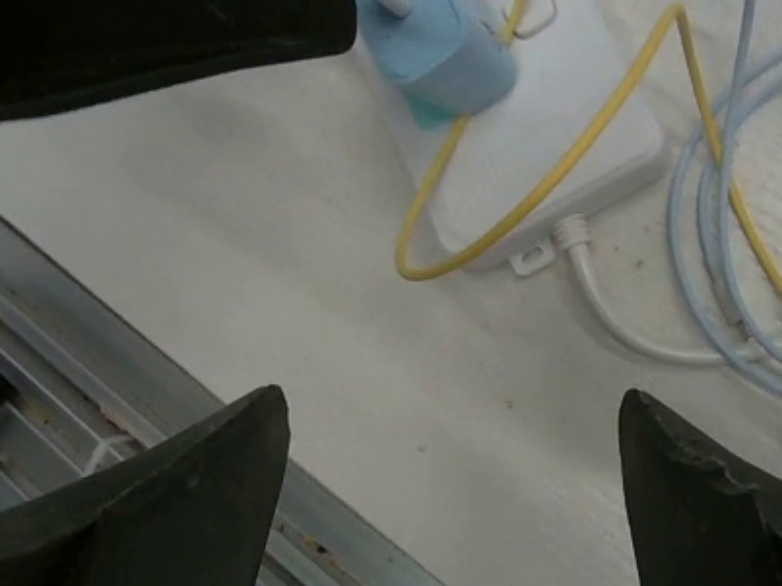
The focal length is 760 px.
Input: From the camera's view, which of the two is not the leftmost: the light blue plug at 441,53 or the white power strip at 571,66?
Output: the white power strip
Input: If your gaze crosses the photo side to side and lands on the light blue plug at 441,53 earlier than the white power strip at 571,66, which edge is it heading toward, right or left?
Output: right
